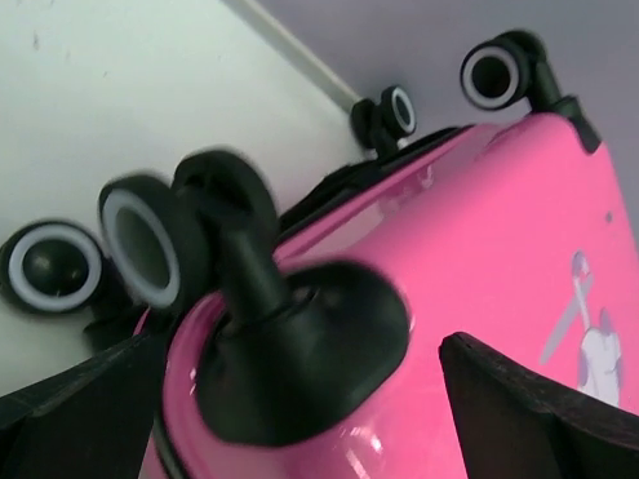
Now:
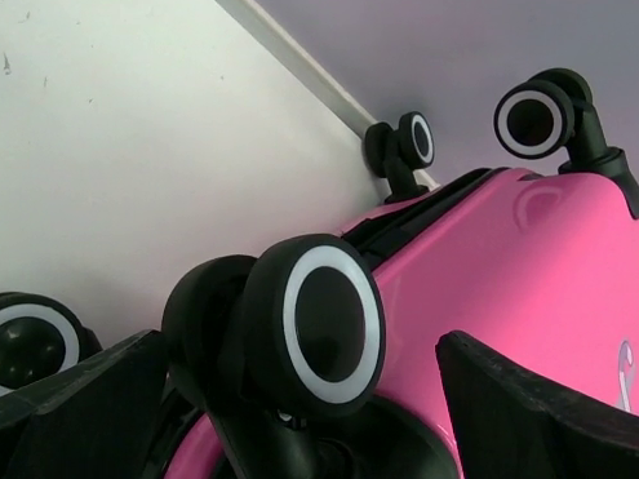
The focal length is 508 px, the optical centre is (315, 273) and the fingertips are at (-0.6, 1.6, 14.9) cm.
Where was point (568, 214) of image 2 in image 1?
[521, 145]
